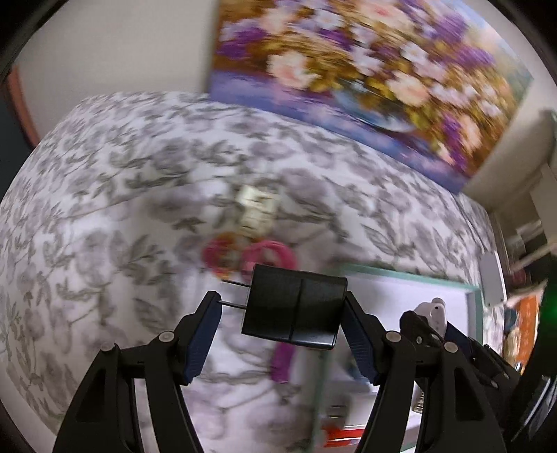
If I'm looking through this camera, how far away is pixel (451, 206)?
35.0 centimetres.

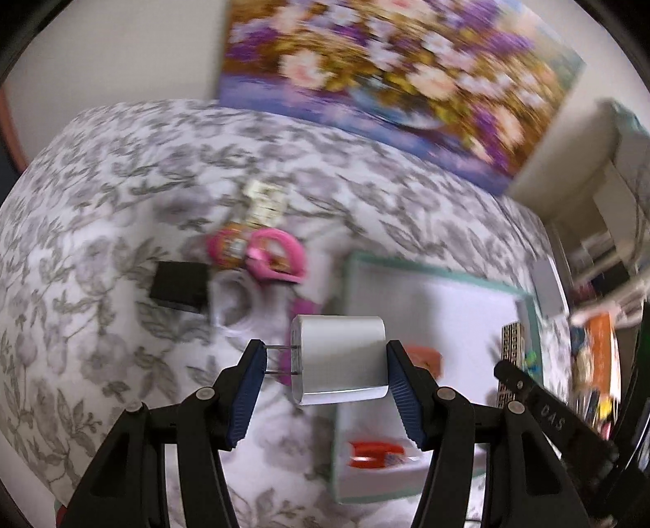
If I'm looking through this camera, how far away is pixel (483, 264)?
32.8 centimetres.

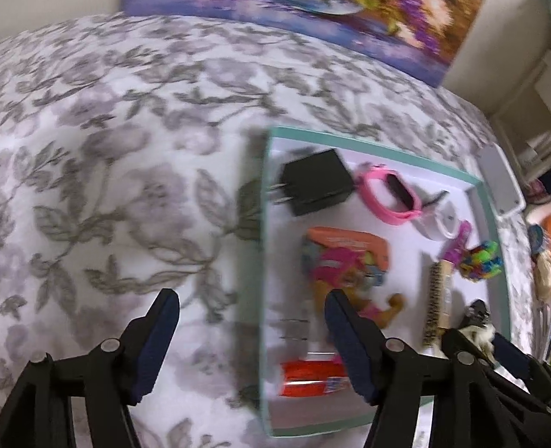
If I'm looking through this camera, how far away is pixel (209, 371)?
15.9 centimetres.

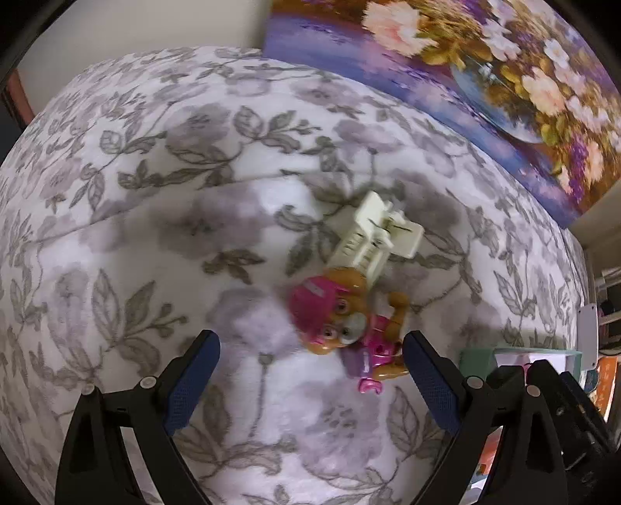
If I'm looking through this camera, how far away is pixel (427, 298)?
15.5 centimetres.

